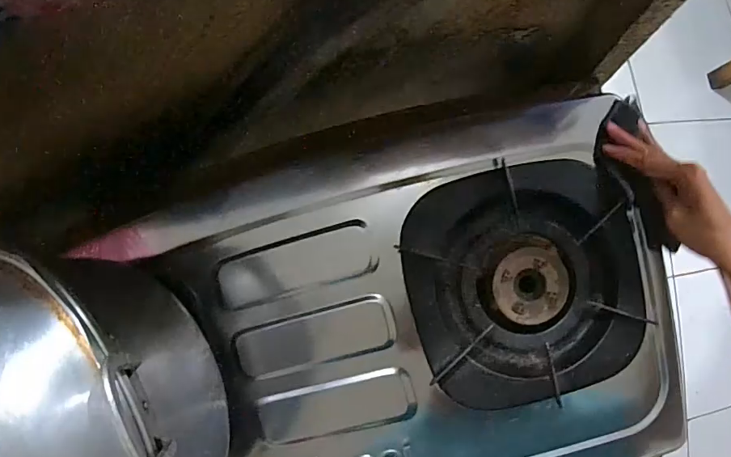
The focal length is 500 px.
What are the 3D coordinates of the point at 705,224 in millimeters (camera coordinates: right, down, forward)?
(282, -16, 349)

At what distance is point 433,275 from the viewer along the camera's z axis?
1.453ft

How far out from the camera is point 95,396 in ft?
0.826

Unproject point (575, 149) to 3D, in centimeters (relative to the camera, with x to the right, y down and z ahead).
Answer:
(20.0, -8.4, 45.3)

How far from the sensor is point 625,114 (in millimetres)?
423

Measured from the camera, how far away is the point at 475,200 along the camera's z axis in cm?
44.5

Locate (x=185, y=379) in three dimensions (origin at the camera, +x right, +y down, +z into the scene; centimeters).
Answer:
(-14.4, 11.0, 35.7)

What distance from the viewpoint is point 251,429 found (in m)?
0.472

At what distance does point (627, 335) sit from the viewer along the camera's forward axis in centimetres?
41.2

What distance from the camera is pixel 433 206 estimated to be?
0.446m

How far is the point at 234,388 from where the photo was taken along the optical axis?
473 mm

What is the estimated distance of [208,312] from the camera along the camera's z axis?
46.9cm
